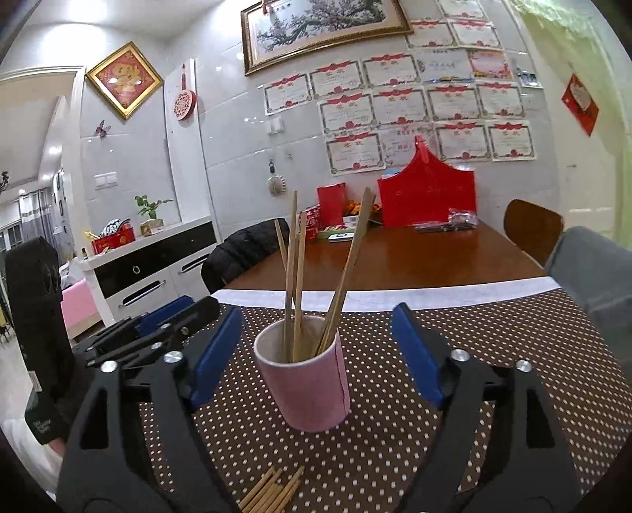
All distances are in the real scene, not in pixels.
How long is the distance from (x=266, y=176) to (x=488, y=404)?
4.408ft

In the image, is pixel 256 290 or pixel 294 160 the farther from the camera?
pixel 294 160

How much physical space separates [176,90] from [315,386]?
1933mm

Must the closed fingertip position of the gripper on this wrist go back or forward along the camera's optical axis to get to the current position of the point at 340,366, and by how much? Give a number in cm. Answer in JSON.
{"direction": "forward", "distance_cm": 7.4}

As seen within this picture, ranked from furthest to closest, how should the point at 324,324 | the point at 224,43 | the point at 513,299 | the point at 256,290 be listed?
the point at 224,43 → the point at 256,290 → the point at 513,299 → the point at 324,324

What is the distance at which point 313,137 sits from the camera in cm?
115.8

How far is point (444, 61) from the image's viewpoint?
0.814 meters

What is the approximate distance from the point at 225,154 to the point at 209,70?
646 millimetres

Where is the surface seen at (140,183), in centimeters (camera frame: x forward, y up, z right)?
(123.2, 38.7, -115.0)

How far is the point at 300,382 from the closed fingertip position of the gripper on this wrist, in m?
0.098

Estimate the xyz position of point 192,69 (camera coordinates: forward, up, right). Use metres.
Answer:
(1.209, 1.214, -0.876)

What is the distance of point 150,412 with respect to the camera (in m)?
0.218

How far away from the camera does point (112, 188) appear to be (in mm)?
1035

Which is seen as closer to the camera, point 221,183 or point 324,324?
point 324,324

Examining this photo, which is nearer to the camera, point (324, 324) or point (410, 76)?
point (324, 324)

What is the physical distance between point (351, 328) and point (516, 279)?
359 millimetres

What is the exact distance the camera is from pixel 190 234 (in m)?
1.314

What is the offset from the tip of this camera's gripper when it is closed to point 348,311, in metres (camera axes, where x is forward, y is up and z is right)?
(0.300, -0.089, 0.054)

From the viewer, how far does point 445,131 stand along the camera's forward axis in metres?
0.940

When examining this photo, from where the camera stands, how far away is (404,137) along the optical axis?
1.016 m

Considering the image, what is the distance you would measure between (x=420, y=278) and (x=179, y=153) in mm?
1659

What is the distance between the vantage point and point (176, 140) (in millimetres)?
1395

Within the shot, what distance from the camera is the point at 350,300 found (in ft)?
1.531

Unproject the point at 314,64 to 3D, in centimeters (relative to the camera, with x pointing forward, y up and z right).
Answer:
(102.2, 93.6, -2.1)

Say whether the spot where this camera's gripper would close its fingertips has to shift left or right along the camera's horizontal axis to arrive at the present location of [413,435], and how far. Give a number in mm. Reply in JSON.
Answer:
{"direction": "right", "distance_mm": 93}

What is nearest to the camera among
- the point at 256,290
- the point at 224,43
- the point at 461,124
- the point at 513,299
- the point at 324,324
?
the point at 324,324

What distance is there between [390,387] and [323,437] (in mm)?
99
